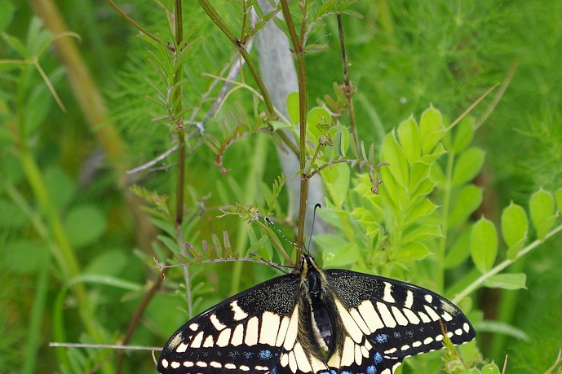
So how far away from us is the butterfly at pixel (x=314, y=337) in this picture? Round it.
roughly 25 cm
